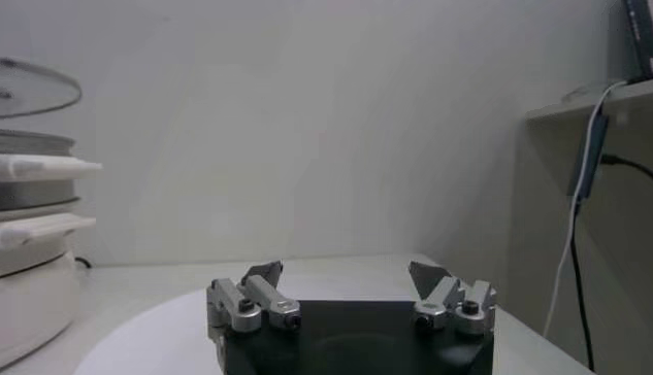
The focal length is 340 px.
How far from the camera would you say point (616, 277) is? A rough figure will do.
In this image, the depth of point (616, 277) is roughly 0.69 m.

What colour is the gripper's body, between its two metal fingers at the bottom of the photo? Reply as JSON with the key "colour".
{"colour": "black"}

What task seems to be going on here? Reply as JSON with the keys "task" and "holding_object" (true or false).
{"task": "an open gripper is over a desk near a stacked appliance, perhaps about to handle part of it", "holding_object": false}

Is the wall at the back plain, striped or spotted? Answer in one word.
Plain

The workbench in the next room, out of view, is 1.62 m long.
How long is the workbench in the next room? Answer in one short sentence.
The workbench in the next room is 1.62 m long.

